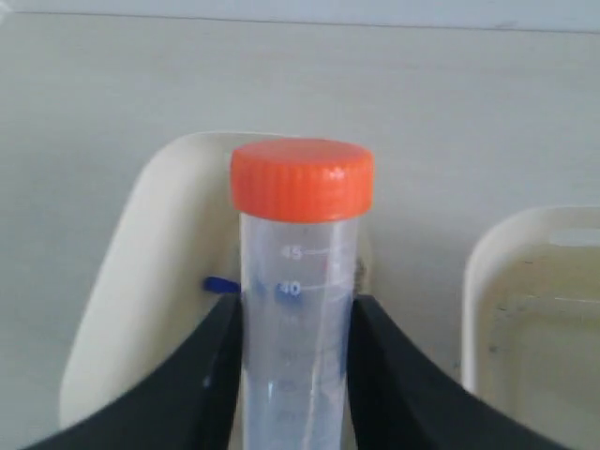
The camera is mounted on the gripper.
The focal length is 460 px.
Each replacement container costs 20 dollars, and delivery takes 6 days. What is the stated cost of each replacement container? 20 dollars
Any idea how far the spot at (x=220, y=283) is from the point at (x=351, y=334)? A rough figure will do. About 13 inches.
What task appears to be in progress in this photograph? A gripper appears to be picking up or placing a capped plastic tube.
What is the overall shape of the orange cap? A short cylinder
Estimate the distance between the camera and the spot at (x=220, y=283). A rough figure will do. About 17 inches.
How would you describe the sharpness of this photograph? The image is somewhat soft and lacks fine detail.
